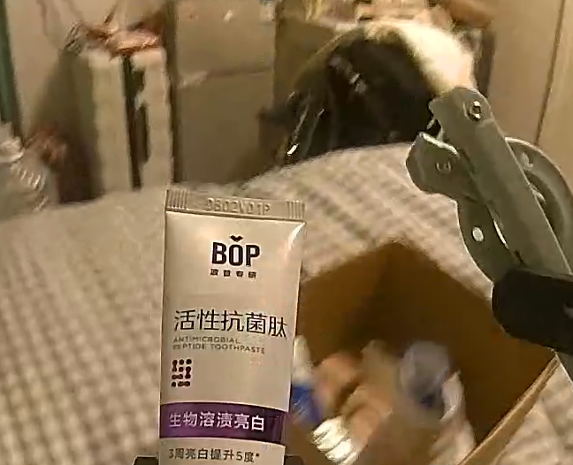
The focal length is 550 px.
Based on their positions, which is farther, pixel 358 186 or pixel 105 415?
pixel 358 186

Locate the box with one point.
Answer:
[423,350]

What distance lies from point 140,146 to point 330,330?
5.049 feet

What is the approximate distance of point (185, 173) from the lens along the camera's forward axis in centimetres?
203.7

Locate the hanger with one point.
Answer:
(502, 200)

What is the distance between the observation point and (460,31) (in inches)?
93.98

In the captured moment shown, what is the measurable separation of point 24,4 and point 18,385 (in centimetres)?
187.2

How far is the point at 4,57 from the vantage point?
185.4 cm

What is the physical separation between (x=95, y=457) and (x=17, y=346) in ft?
0.49

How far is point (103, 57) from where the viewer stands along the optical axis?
1683 millimetres

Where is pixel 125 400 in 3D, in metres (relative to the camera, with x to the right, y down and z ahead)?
(-0.135, 0.140, 0.428)

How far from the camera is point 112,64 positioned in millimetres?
1682

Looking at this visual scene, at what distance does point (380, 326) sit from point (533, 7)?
8.101ft

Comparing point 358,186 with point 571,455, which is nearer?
point 571,455

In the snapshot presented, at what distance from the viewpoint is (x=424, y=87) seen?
1.37 metres

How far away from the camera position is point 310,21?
6.872 feet

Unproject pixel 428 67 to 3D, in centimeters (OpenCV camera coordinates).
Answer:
(37.4, -43.8, 135.2)

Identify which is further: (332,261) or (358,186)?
(358,186)

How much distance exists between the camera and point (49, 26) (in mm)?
1879
